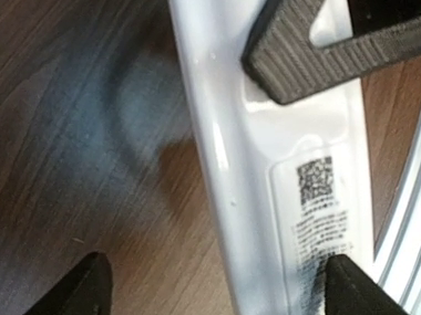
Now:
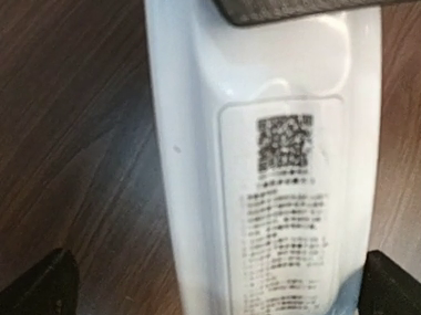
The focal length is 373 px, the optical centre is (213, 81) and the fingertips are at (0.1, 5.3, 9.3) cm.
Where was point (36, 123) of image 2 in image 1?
out of view
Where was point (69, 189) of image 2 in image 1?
[10, 124]
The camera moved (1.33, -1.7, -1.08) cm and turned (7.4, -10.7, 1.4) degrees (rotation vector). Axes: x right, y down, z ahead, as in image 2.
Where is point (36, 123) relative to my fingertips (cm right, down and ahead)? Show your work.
Match in image 1: out of view, so can't triangulate
Estimated depth ≈ 26.7 cm
Right of the camera ≈ -13.8 cm
Down from the camera ≈ 3.2 cm
Offset = (right, down, depth) − fingertips = (-13.8, 3.2, 26.7) − (0.1, 5.3, 9.3) = (-13.9, -2.1, 17.4) cm
Between the fingers? no
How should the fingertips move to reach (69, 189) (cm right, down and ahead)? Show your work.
Match in image 1: (10, 124)
Lens distortion: too large to triangulate
Estimated depth ≈ 24.7 cm
Right of the camera ≈ -10.3 cm
Down from the camera ≈ 7.7 cm
Offset = (right, down, depth) − fingertips = (-10.3, 7.7, 24.7) − (0.1, 5.3, 9.3) = (-10.4, 2.4, 15.4) cm
Between the fingers? no
